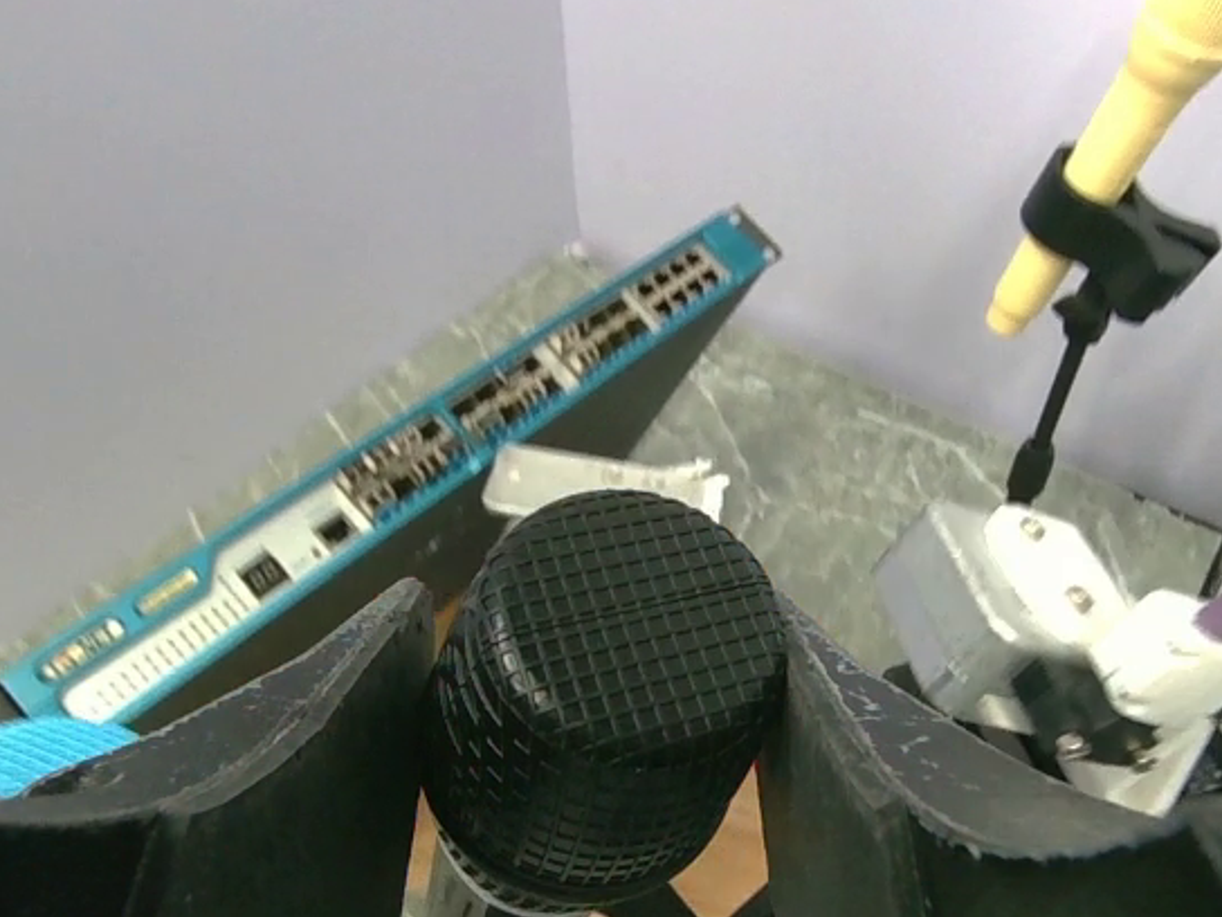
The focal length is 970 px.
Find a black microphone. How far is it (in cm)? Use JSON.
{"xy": [612, 664], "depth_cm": 10.6}
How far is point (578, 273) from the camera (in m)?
1.039
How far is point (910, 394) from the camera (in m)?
0.936
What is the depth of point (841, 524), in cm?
78.8
